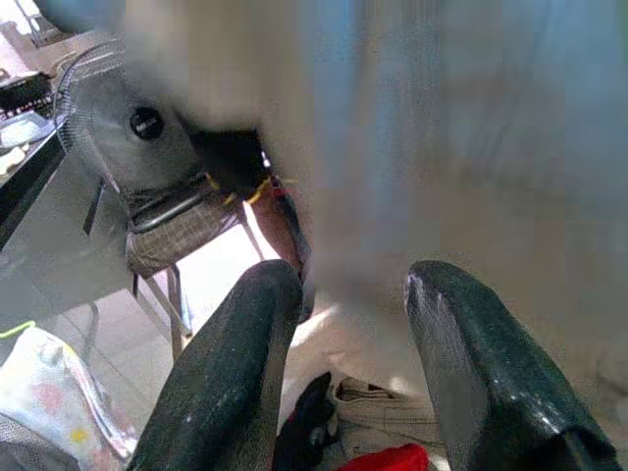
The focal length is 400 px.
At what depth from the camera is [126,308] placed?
0.971m

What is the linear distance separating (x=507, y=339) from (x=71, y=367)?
0.593 m

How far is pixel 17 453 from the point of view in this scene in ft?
1.413

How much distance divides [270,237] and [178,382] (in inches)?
45.18

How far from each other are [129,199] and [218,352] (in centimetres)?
130.5

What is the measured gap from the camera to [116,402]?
0.547m

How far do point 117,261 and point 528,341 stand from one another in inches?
44.67

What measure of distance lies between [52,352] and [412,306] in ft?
1.865

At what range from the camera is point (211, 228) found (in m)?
1.162

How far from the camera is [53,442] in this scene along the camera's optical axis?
0.446m

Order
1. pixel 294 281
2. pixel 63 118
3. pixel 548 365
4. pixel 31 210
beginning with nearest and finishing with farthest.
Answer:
pixel 548 365
pixel 294 281
pixel 31 210
pixel 63 118

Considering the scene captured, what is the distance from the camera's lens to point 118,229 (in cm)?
116.3

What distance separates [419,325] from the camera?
9.4 centimetres

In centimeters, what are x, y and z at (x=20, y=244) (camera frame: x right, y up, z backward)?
(-51.3, -0.7, -68.7)

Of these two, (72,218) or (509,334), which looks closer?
(509,334)

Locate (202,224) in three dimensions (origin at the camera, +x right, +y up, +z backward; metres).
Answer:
(-0.327, 0.046, -1.152)

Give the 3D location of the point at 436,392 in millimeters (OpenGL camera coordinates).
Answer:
(26, -33, -86)

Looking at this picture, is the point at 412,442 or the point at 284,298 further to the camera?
the point at 412,442

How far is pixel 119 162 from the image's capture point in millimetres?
1132

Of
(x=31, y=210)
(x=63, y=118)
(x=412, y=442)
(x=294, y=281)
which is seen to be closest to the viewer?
(x=294, y=281)

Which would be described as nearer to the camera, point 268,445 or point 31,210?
point 268,445

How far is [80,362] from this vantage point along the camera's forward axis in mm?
535
